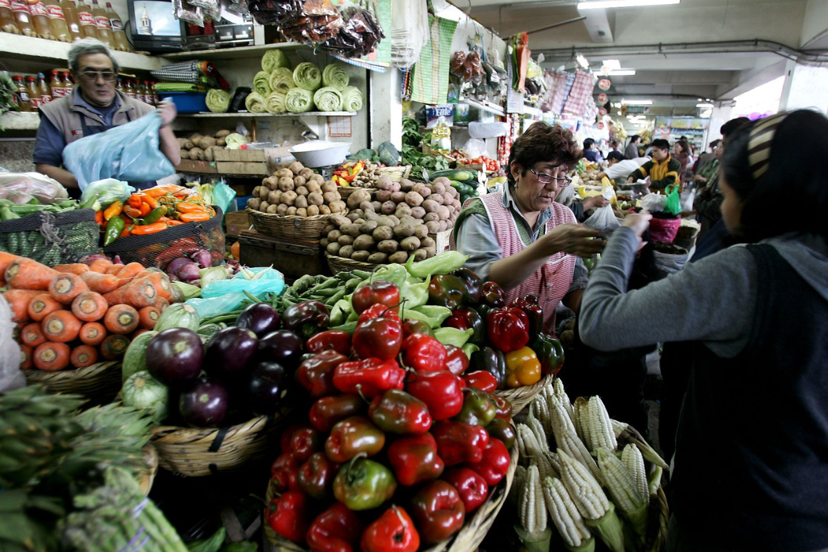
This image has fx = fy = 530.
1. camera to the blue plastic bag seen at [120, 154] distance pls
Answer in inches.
89.6 inches
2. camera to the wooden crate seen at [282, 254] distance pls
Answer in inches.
108.0 inches
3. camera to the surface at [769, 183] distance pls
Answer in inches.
36.8 inches
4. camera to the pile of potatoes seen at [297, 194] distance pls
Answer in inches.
108.4 inches
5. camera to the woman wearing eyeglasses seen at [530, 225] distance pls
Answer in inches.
68.3 inches
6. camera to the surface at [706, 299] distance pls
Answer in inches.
37.6 inches
